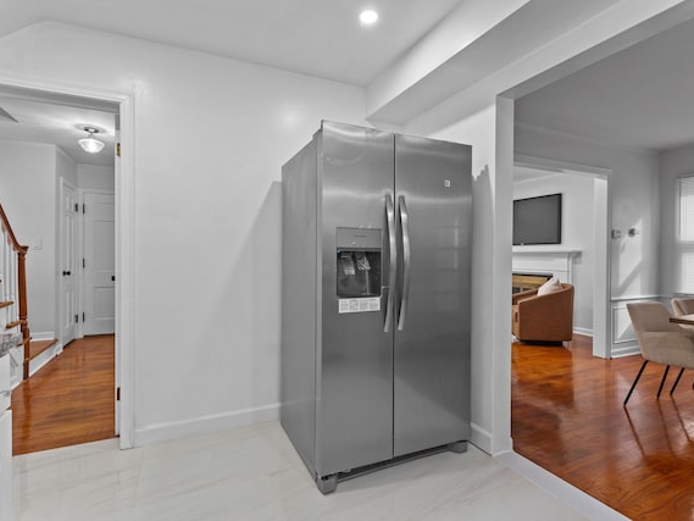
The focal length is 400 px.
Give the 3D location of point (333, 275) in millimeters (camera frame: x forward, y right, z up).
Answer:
(2139, -71, -79)

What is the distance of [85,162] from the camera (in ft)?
19.6

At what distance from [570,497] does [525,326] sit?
3.68 meters

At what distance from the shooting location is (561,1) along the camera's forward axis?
175 cm

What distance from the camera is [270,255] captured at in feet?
9.72

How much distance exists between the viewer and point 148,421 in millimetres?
2624

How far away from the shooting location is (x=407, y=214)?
7.50ft

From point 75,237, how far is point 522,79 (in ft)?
20.2

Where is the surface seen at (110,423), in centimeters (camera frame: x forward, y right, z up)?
(293, -173, -120)

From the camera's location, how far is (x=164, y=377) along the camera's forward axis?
105 inches

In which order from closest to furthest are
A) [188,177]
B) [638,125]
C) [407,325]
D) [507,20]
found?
[507,20]
[407,325]
[188,177]
[638,125]

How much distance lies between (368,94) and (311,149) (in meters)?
1.21

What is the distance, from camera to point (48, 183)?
5.12 m

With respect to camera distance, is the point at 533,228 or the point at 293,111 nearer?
the point at 293,111

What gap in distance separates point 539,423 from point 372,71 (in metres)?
2.92

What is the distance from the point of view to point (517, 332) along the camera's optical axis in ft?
18.1

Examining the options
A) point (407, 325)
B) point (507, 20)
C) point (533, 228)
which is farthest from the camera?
point (533, 228)

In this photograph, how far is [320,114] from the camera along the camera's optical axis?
3094 mm

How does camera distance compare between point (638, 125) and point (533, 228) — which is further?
point (533, 228)

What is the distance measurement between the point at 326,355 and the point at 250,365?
39.3 inches

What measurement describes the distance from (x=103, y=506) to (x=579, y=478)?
99.2 inches

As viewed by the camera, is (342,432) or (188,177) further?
(188,177)

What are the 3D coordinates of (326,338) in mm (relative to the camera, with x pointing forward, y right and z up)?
(2128, -110, -419)
